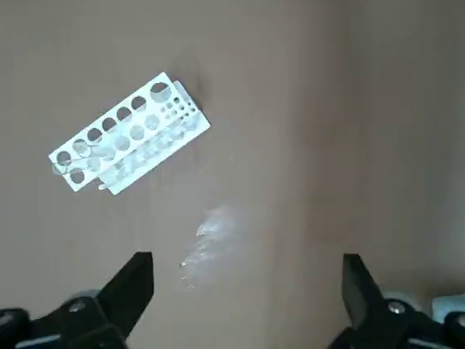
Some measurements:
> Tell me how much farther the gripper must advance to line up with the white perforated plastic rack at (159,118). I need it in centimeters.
The forward offset of the white perforated plastic rack at (159,118) from the gripper's fingertips along the approach axis is 33.8 cm.
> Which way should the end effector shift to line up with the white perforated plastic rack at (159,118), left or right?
For alignment with the white perforated plastic rack at (159,118), the direction of travel is left.
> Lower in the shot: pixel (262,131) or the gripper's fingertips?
The gripper's fingertips are lower in the shot.
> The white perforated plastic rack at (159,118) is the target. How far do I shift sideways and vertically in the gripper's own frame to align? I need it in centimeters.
The sideways and vertical offset from the gripper's axis to the white perforated plastic rack at (159,118) is 16.0 cm to the left and 6.2 cm up.
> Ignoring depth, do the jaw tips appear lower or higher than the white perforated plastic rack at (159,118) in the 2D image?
The jaw tips are lower in the 2D image.
